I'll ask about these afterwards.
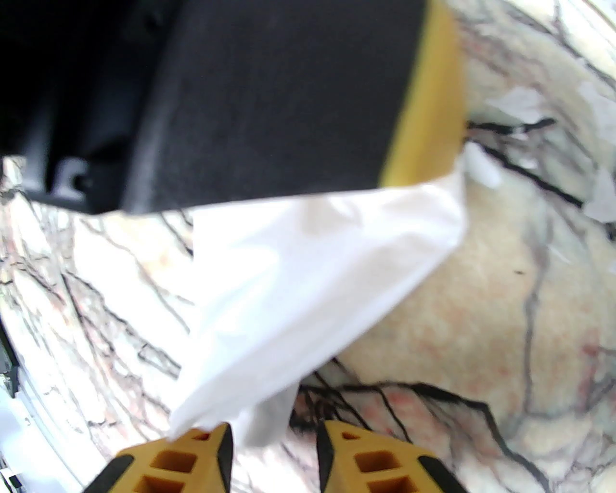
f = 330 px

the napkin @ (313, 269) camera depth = 3in
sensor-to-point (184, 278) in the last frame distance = 5in
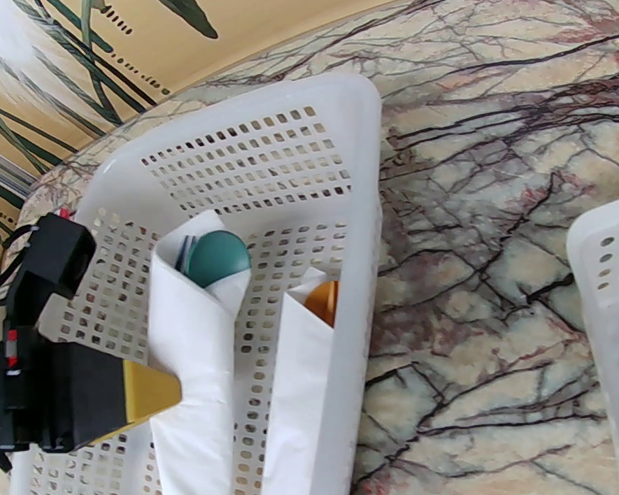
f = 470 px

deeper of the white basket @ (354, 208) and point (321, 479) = the white basket @ (354, 208)
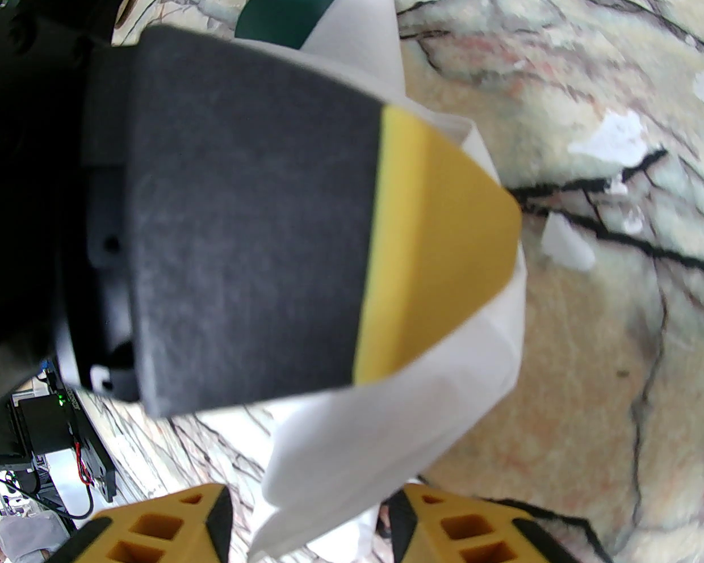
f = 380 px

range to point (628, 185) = 3in
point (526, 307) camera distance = 3in
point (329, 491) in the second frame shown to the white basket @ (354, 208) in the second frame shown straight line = 5in
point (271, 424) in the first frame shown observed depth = 4in
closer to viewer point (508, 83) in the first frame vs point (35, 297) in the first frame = point (508, 83) in the first frame
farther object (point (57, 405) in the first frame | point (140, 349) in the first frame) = point (57, 405) in the first frame
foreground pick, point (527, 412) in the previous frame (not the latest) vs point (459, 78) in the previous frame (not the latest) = point (527, 412) in the previous frame (not the latest)
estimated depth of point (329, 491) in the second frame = 7in
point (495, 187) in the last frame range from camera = 2in
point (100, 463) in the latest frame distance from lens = 10in
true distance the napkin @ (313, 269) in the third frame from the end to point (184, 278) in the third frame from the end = 2in
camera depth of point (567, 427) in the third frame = 3in
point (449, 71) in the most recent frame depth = 4in
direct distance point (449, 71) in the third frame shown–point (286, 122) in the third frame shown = 3in
